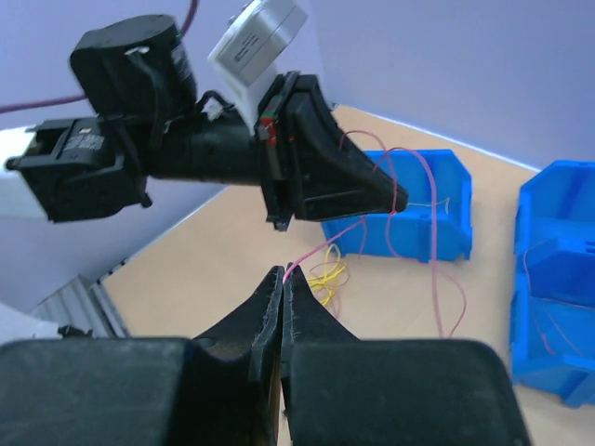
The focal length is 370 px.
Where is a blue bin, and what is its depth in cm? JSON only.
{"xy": [552, 311], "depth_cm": 48.5}
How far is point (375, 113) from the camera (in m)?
0.900
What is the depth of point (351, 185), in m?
0.271
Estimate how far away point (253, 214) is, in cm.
75.9
